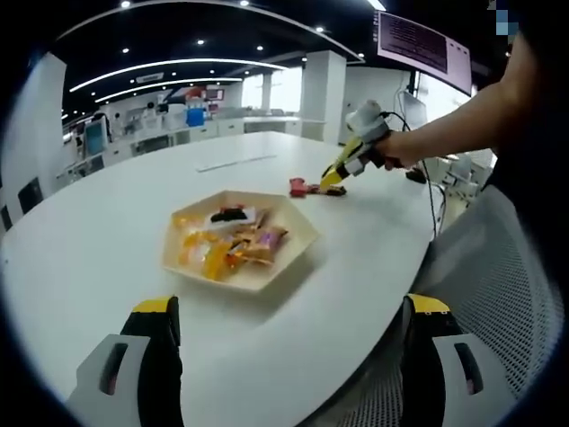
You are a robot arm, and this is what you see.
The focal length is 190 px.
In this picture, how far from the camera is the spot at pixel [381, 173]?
61.4 cm.
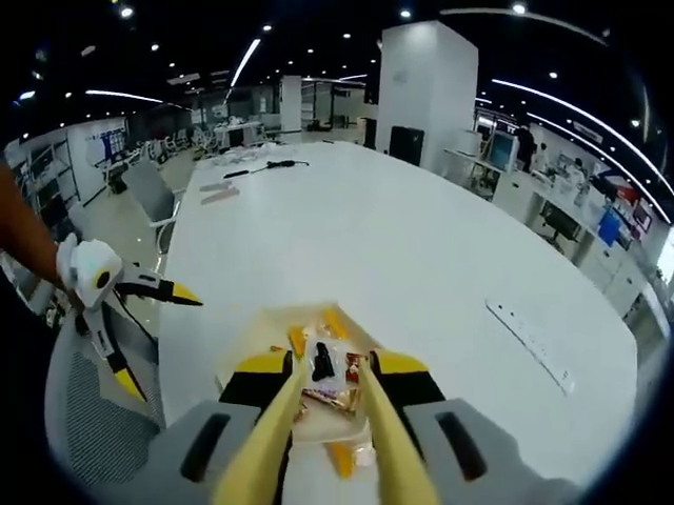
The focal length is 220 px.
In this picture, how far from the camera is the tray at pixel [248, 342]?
28.0 cm.
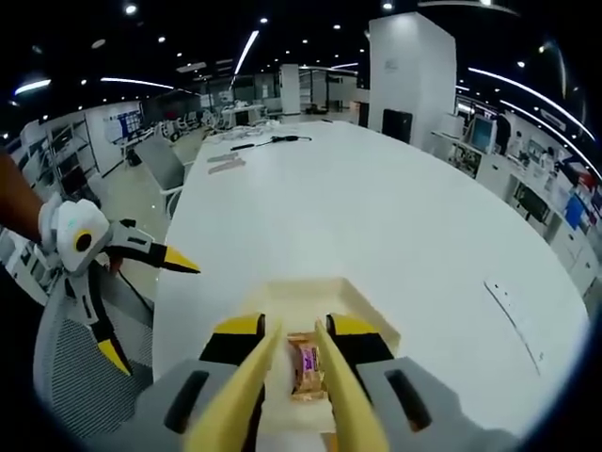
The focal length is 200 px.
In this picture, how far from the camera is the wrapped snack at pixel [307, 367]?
17.5 cm.
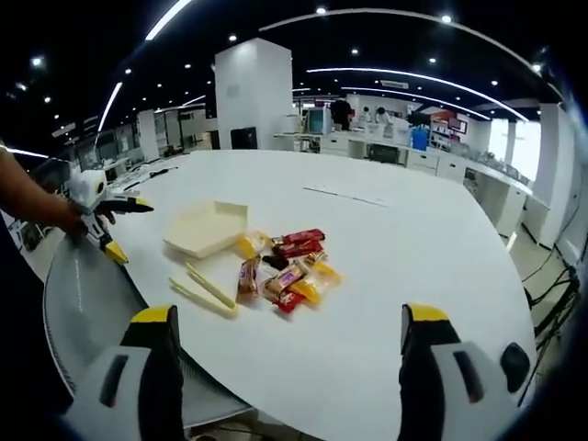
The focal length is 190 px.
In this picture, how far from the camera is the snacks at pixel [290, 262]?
34.7 cm.
